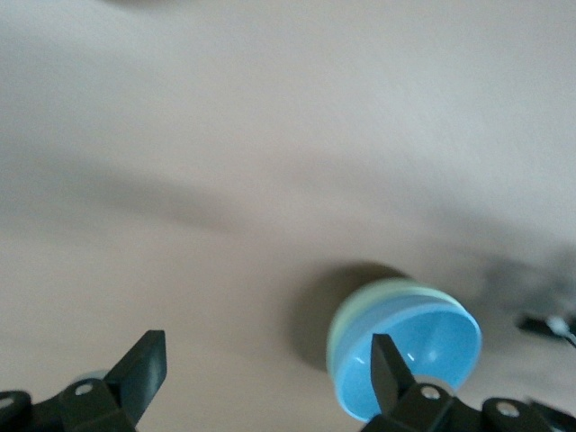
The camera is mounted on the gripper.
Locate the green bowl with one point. (350,311)
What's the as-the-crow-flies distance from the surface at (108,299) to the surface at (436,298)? 28.3 cm
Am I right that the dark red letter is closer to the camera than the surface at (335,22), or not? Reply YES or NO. dark red letter not visible
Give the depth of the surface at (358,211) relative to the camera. 31.3 cm
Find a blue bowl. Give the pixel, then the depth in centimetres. (432,355), 32.1 cm
